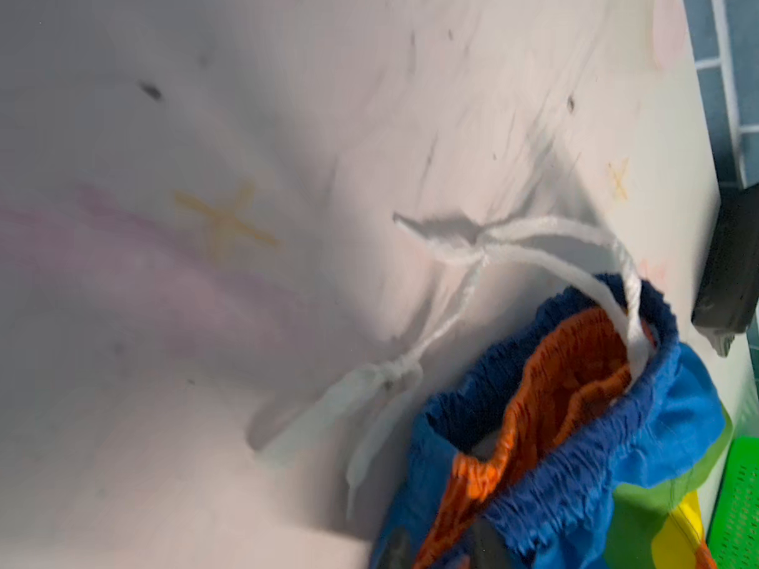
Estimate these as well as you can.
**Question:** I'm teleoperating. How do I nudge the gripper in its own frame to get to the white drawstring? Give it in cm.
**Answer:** Should be 2.7 cm to the right, 3.2 cm up and 9.3 cm forward.

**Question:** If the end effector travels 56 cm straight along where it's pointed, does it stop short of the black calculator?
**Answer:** no

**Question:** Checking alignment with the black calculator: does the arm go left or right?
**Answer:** For the black calculator, it's right.

